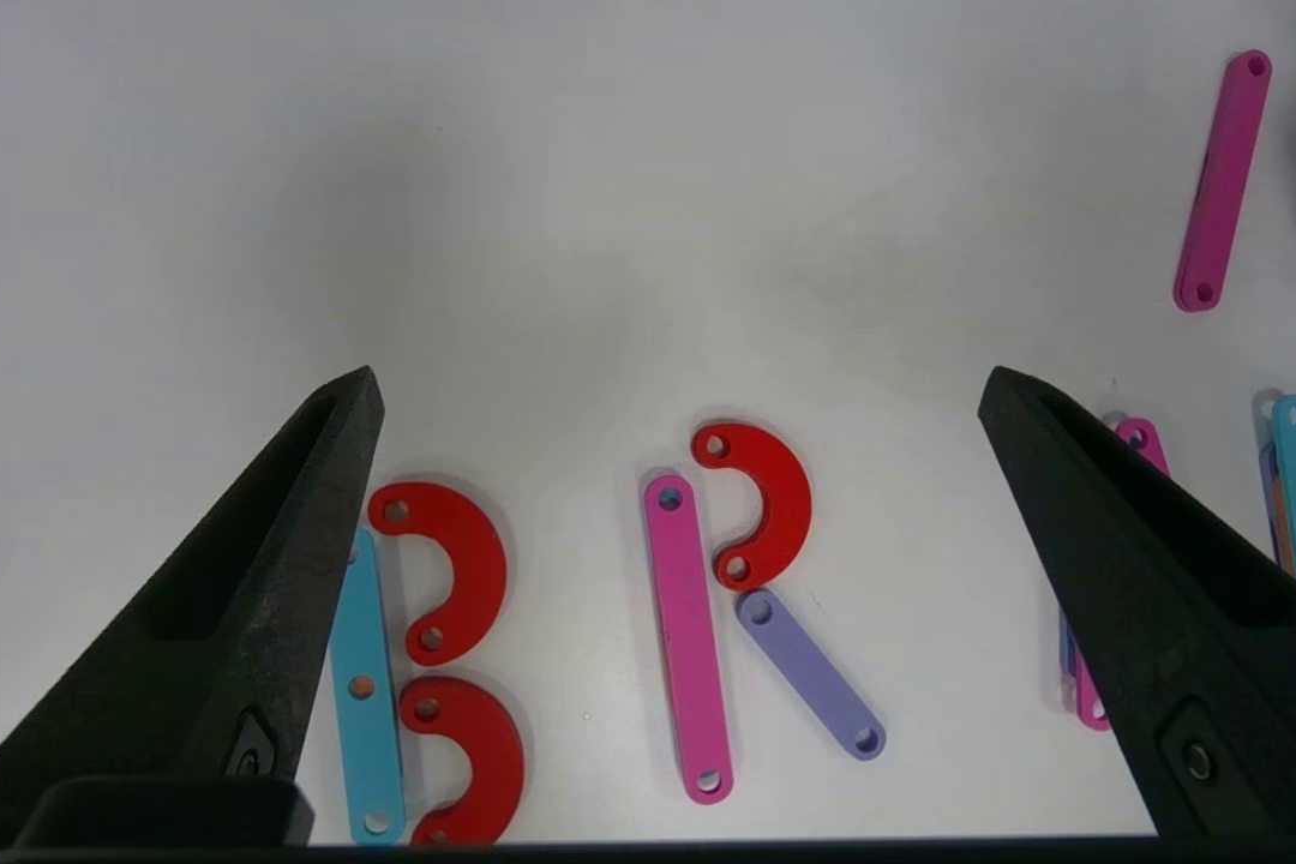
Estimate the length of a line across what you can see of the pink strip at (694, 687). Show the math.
Physical span ≈ 13.2 cm
Edge pixels: (666, 475), (710, 803)
Apparent span = sqrt((710 - 666)^2 + (803 - 475)^2) = 331 px
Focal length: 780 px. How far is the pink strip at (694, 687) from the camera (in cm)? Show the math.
Depth = focal length * physical span / apparent span = 780 * 13.2 / 331 = 31.1 cm
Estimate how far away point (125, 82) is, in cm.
29.9
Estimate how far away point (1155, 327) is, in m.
0.352
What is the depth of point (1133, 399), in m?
0.349
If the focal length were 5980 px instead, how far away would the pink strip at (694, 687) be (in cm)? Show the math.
Depth = focal length * physical span / apparent span = 5980 * 13.2 / 331 = 238.5 cm
